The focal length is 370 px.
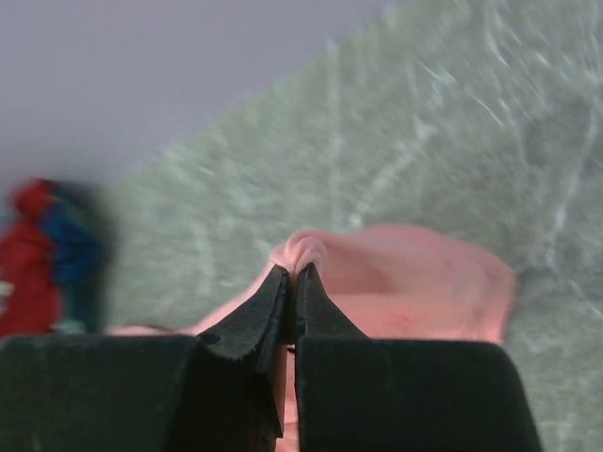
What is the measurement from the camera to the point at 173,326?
0.615 m

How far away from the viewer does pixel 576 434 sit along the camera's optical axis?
0.340 meters

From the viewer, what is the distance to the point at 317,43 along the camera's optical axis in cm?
54.4

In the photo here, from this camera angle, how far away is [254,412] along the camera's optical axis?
0.208ft

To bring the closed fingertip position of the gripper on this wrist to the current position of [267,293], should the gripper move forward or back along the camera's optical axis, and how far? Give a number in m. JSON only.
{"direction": "back", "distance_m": 0.042}

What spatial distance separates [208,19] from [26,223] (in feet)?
1.661

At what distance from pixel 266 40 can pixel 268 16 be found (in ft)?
0.131

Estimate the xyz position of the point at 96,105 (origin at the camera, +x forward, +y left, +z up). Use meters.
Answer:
(0.574, 0.332, 0.185)

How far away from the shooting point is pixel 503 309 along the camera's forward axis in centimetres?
37.9

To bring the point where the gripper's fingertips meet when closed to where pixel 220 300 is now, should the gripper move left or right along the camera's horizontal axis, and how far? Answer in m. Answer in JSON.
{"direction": "left", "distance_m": 0.131}

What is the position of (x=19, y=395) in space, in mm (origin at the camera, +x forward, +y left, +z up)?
(31, 24, -14)

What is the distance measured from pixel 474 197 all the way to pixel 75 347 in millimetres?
434

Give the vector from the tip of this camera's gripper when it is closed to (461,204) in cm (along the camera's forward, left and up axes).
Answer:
(26.9, -17.8, 4.0)

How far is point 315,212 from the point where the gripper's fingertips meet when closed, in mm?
364

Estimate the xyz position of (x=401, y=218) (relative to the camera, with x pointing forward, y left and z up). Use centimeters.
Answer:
(45.0, -11.3, 0.6)

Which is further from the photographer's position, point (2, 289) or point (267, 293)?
point (2, 289)

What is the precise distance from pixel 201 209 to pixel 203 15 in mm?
290

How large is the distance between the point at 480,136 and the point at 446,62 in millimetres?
107

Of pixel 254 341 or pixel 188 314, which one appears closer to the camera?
pixel 254 341

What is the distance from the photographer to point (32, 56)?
0.470m

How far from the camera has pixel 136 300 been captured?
67.1cm

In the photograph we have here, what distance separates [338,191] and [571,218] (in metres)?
0.261

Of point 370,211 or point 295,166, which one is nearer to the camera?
point 370,211

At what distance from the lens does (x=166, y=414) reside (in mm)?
30

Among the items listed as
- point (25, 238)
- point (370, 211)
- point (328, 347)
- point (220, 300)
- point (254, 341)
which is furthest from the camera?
point (25, 238)

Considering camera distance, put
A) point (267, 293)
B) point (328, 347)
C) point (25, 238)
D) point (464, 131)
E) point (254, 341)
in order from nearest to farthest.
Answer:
point (328, 347)
point (254, 341)
point (267, 293)
point (464, 131)
point (25, 238)

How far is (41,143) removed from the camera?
632 millimetres
